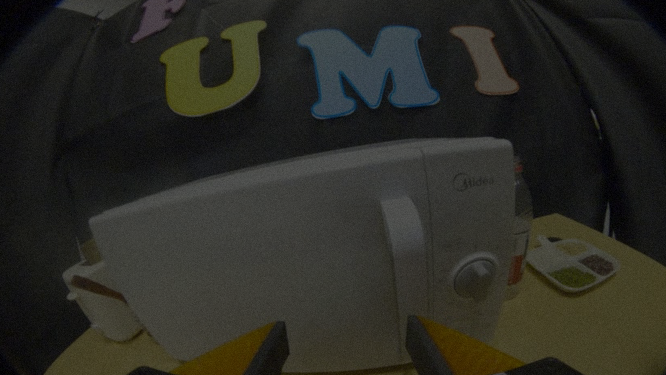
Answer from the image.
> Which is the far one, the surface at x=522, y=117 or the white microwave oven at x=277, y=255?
surface at x=522, y=117
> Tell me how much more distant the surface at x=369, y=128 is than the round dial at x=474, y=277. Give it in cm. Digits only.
52.8
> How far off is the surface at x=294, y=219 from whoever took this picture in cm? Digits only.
18.3
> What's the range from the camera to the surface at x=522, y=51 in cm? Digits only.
63.8
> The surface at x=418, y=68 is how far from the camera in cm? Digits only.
69.2
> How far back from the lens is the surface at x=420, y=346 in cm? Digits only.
10.2
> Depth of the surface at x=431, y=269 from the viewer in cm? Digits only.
19.2
